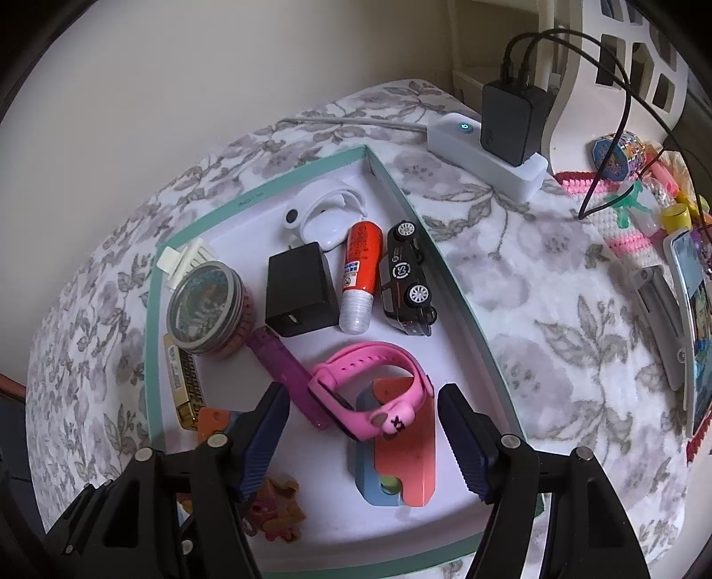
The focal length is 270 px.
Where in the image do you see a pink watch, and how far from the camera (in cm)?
(369, 387), 14.2 cm

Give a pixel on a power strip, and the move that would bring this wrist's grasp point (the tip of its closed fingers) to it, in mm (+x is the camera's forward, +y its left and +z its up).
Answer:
(484, 156), offset (57, -103, 169)

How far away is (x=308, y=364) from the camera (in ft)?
0.561

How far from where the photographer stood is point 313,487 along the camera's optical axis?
14.0cm

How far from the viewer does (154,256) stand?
26.3 cm

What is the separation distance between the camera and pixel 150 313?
18.9 centimetres

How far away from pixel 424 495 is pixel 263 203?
0.842ft

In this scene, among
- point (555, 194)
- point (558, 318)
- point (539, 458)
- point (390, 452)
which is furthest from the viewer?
point (555, 194)

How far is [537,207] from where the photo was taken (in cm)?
18.7

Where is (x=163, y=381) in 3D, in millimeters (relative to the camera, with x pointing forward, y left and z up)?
(178, 163, -55)

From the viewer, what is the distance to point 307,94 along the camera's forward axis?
31.9 cm

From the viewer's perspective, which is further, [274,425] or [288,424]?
[288,424]

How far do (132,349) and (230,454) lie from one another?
0.252 m

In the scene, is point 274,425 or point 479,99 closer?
point 274,425

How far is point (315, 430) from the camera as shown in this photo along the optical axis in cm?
15.4

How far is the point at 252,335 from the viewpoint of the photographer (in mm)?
176

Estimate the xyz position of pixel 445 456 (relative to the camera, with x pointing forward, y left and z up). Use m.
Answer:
(0.135, -0.048, -0.080)

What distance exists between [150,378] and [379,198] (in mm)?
240

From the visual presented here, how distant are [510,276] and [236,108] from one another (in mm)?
430
